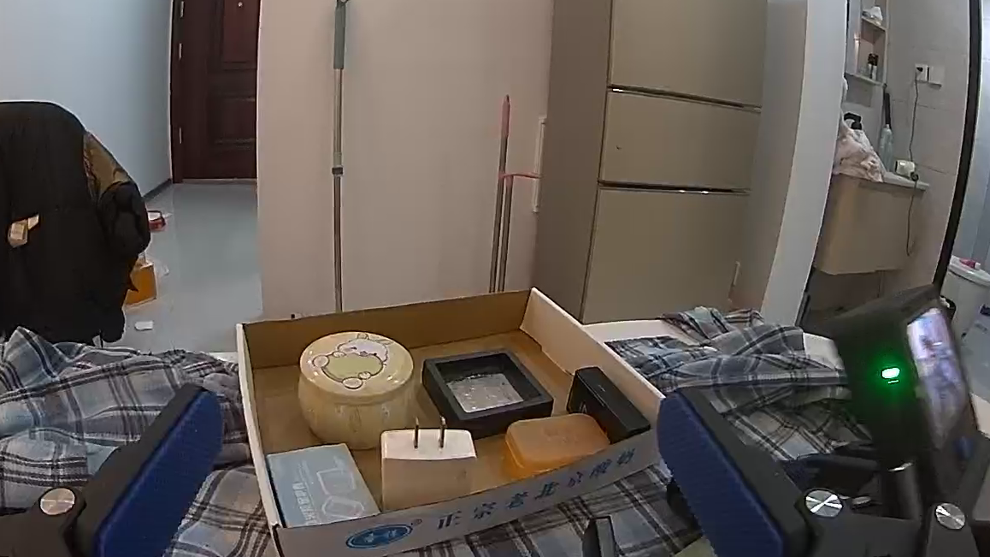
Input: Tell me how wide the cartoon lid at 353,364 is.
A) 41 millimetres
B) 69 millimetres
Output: B) 69 millimetres
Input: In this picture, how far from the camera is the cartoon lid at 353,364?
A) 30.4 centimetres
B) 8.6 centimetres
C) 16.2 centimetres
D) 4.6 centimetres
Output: A) 30.4 centimetres
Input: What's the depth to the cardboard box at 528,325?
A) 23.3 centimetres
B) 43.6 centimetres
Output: B) 43.6 centimetres
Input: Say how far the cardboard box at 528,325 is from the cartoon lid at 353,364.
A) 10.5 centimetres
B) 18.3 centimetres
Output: B) 18.3 centimetres
